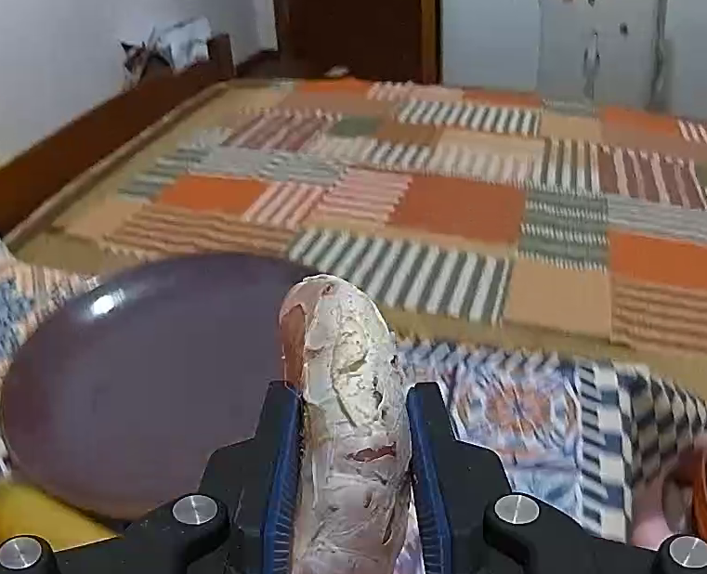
- Is the point at [690, 452] located more distant from the camera compared to the point at [552, 35]? Answer in JSON.
- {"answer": false}
- how much deeper in the frame is the point at [218, 83] than the point at [670, 393]
Measure in mm. Answer in JSON.
- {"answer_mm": 1068}
- Distance of the point at [218, 83] relative to the point at [6, 354] (mm)? Answer in JSON.
- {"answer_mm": 1205}
- Guess how far the point at [669, 6] is from the lens. Measure in mm. Answer in JSON.
- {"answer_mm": 1583}
- camera to the point at [249, 528] distance pls
Measure in mm. Answer in JSON.
- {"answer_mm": 79}
